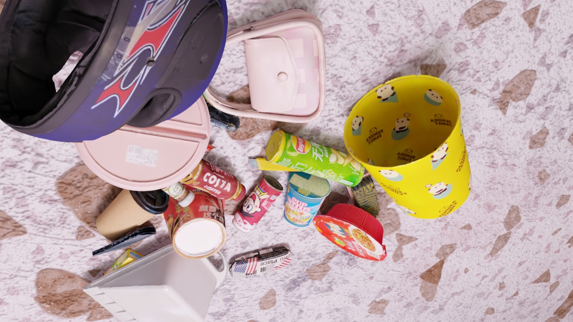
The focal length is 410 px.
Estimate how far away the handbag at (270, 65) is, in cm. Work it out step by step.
Edges: (203, 92), (325, 92)
True size across the view ≈ 22.3 cm
Apparent size = 325 - 203 = 122 px
Distance from the camera = focal length · true size / apparent size = 410 · 22.3 / 122 = 74.9 cm
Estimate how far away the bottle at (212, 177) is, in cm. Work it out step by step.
Edges: (190, 173), (245, 194)
True size across the view ≈ 11.9 cm
Apparent size = √((245 - 190)² + (194 - 173)²) = 59 px
Distance from the camera = focal length · true size / apparent size = 410 · 11.9 / 59 = 82.7 cm
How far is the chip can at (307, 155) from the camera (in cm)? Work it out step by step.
Edges: (266, 144), (363, 176)
True size across the view ≈ 21.8 cm
Apparent size = √((363 - 266)² + (176 - 144)²) = 102 px
Distance from the camera = focal length · true size / apparent size = 410 · 21.8 / 102 = 87.6 cm
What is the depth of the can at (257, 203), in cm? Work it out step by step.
Edges: (276, 179), (238, 229)
True size across the view ≈ 14.0 cm
Apparent size = √((276 - 238)² + (229 - 179)²) = 63 px
Distance from the camera = focal length · true size / apparent size = 410 · 14.0 / 63 = 91.1 cm
